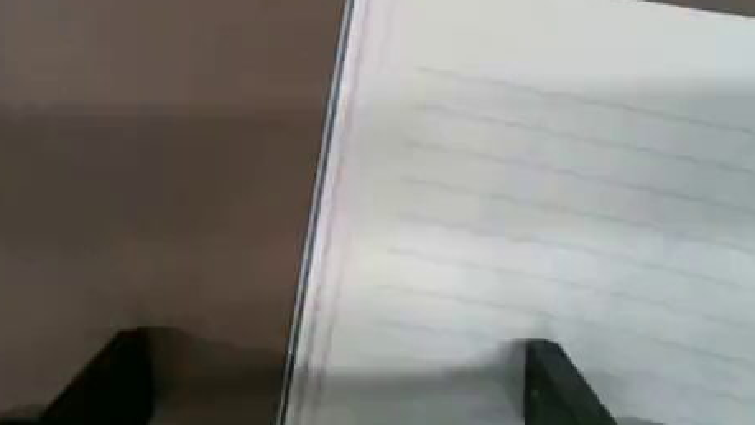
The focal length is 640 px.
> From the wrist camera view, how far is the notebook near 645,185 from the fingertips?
approximately 0.080 m
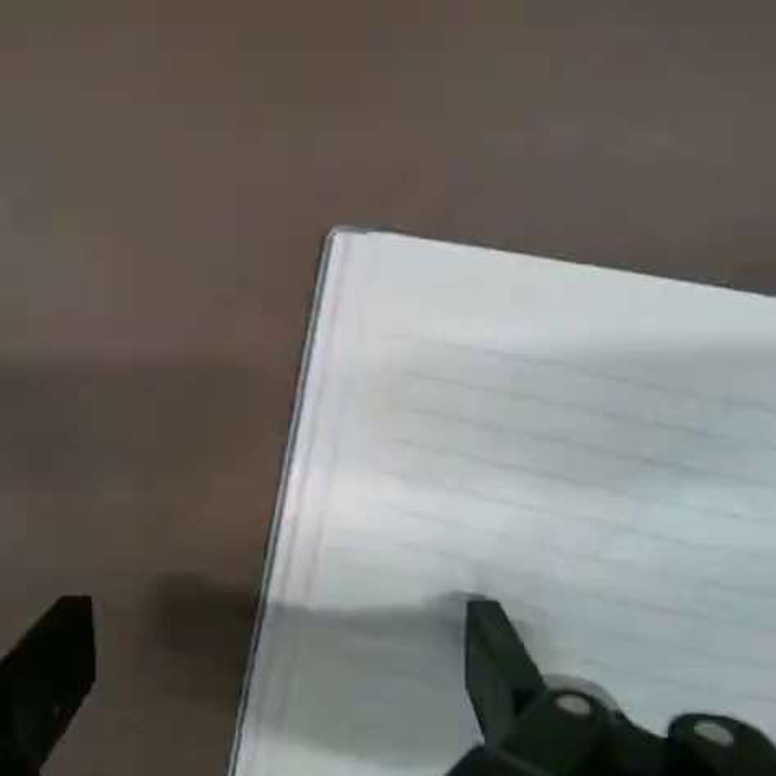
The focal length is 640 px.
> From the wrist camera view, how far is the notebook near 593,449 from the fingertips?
approximately 0.084 m
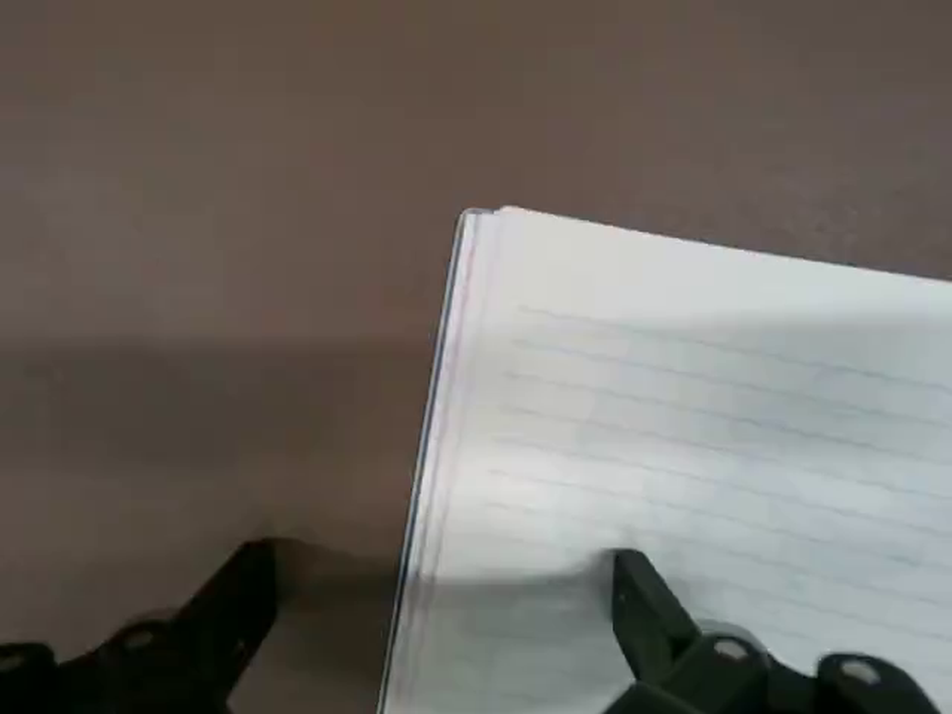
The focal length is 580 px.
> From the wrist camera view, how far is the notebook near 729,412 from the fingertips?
approximately 0.081 m
